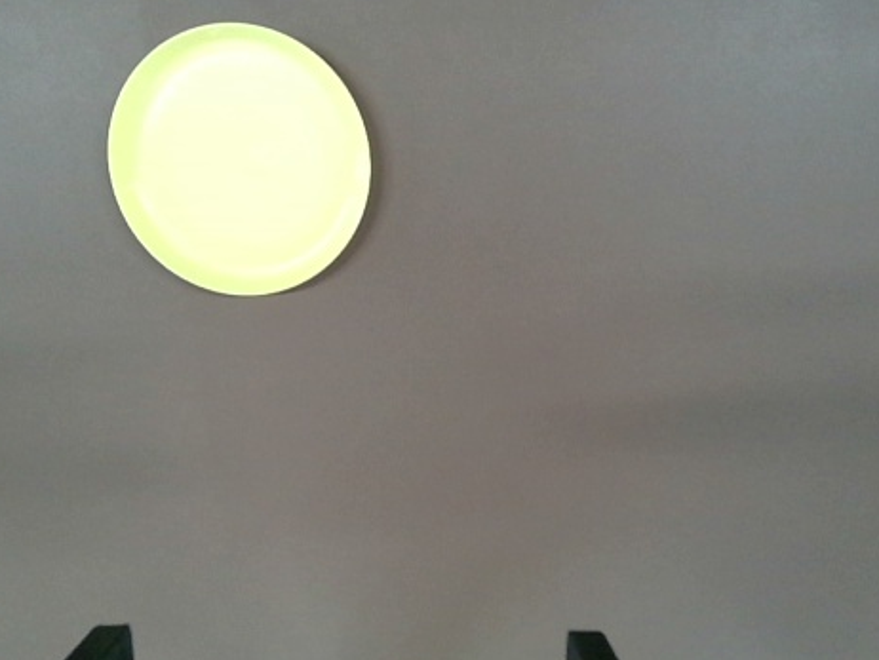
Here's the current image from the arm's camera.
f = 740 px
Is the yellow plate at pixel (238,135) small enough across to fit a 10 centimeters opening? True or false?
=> False.
